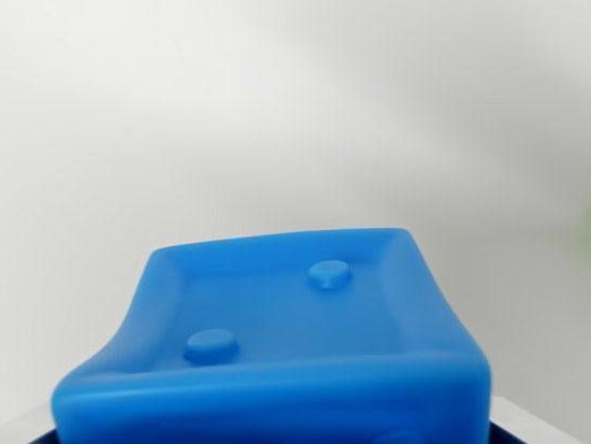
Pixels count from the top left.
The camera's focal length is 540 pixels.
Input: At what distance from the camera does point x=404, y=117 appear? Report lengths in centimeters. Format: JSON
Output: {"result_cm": 25.0}
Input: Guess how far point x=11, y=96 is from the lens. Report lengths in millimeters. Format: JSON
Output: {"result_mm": 247}
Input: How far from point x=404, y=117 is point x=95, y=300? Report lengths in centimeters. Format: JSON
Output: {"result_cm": 17.6}
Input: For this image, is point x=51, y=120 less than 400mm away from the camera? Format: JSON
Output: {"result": true}
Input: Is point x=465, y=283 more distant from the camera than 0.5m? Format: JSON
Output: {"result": false}
